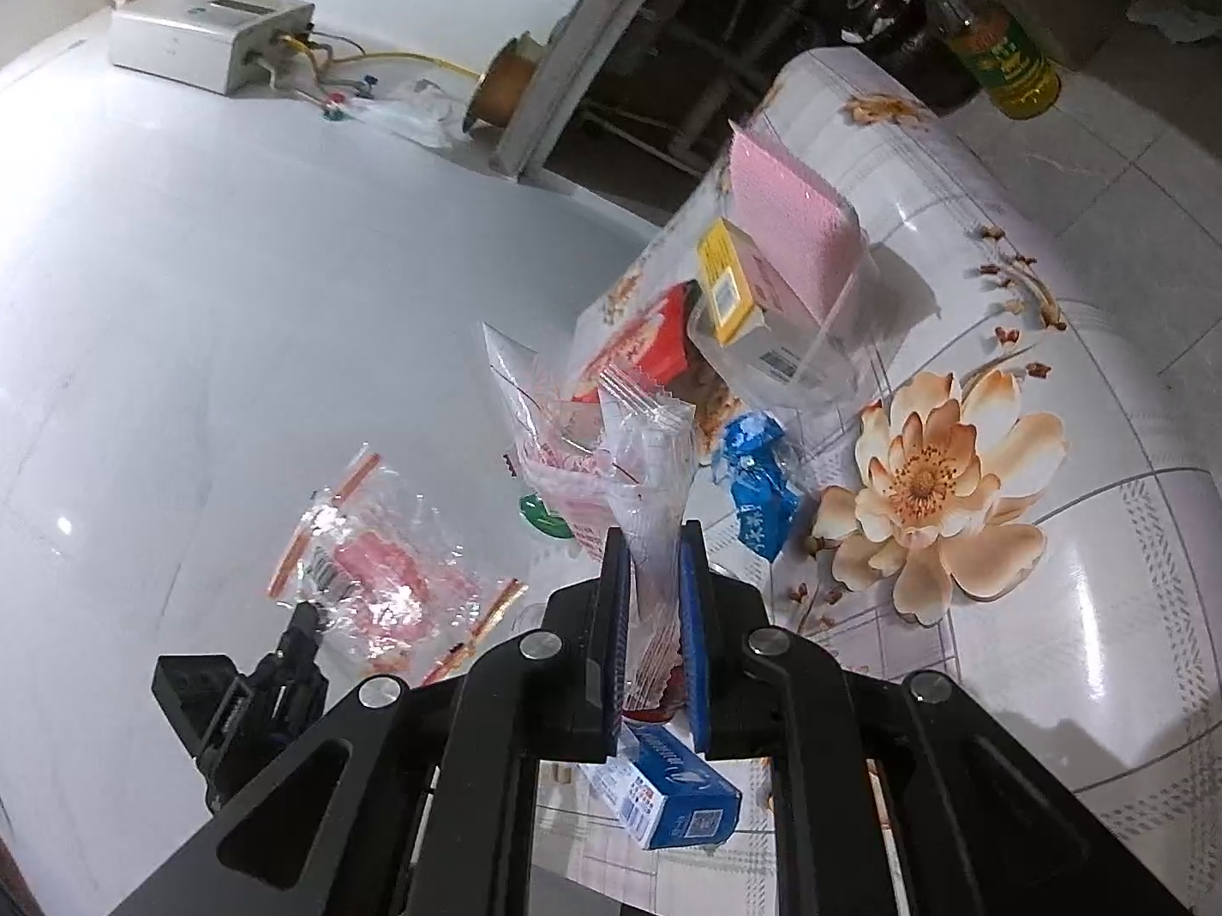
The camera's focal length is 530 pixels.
> Camera-to-blue-white carton range? No need to be exact. Answer in a sentence. Not visible? Then just say 'NOT_FOUND'.
From the viewpoint of this photo, the blue-white carton is 8 in away.
> Point to the blue wrapper, then give the depth in inches. Not visible? Then just say 'NOT_FOUND'.
757,483, 10 in
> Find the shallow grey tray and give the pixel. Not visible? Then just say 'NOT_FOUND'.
NOT_FOUND
> Give a pixel on the yellow box, and its distance along the optical axis in inches. Not visible? Then just say 'NOT_FOUND'.
727,277, 11 in
